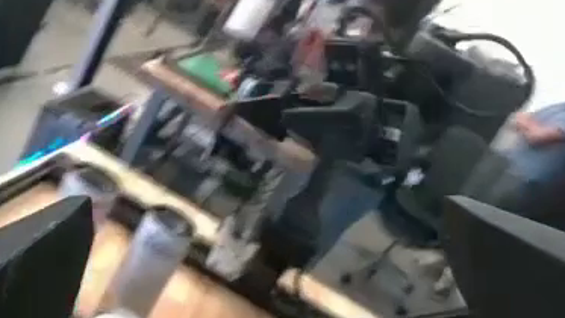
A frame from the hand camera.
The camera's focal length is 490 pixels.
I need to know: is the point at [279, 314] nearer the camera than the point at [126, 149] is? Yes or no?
yes

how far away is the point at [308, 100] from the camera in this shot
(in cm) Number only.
49.7

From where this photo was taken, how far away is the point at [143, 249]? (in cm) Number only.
50.0

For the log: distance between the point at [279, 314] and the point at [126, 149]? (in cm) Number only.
127.3

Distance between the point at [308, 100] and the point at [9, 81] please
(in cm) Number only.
326.7

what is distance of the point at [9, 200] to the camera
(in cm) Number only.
64.1

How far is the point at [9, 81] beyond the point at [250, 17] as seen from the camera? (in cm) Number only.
62.2

